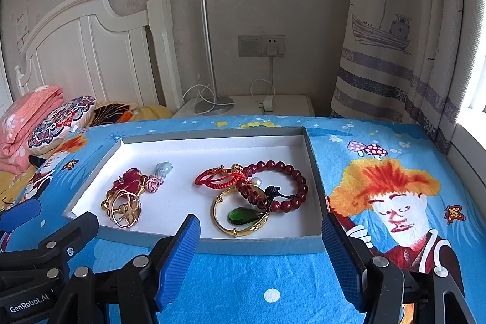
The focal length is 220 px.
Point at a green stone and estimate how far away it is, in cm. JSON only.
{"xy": [245, 216], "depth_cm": 20.7}
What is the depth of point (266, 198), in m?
0.21
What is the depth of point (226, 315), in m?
0.14
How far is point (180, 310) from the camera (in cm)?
13.9
